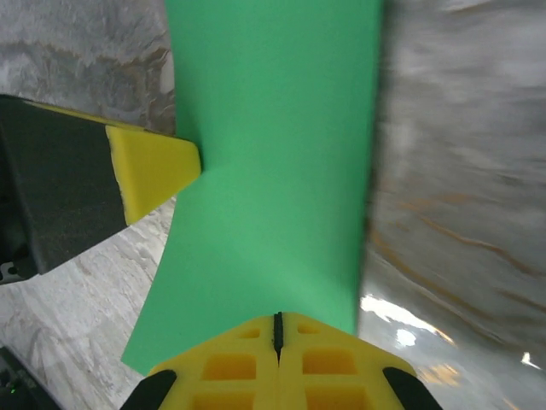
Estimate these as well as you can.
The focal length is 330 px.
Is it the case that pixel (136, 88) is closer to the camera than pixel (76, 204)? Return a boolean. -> false
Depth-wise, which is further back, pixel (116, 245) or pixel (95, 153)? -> pixel (116, 245)
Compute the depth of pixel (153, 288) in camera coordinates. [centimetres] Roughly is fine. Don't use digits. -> nineteen centimetres
